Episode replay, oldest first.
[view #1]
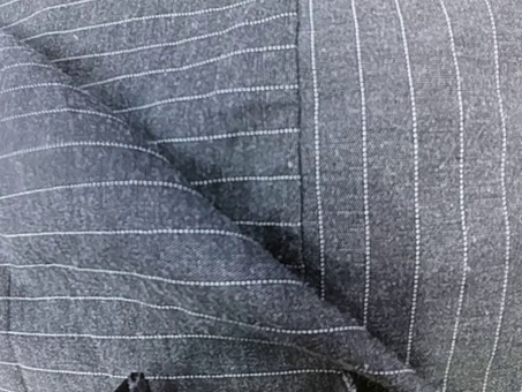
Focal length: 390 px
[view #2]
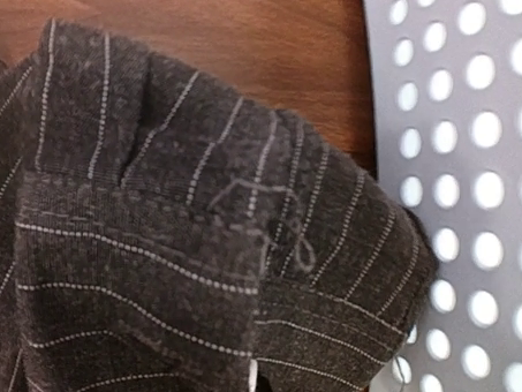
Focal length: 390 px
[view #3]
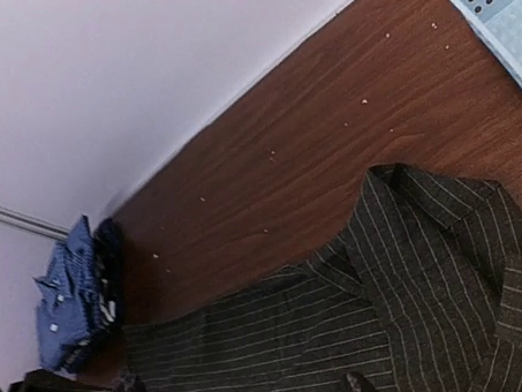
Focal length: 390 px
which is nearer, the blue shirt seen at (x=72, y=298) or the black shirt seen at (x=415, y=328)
The black shirt, I think.
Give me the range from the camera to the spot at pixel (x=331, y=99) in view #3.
It's about 437 millimeters away.
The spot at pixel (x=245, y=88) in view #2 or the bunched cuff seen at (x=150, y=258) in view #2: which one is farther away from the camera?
The spot at pixel (x=245, y=88) in view #2 is the farther one.
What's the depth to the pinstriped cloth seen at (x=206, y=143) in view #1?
The camera is 104 millimeters from the pinstriped cloth seen at (x=206, y=143) in view #1.
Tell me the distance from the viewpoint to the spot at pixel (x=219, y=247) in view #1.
93 millimeters from the camera.
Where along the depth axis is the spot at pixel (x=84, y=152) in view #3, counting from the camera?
The camera is 704 millimeters from the spot at pixel (x=84, y=152) in view #3.
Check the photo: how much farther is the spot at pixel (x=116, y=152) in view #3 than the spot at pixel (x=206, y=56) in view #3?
About 157 millimeters.
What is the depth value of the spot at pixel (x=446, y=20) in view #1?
Maybe 91 millimeters.
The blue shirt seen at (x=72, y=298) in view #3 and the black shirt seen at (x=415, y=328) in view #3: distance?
Close to 629 millimeters.
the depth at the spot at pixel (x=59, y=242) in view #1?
Estimated at 103 millimeters.
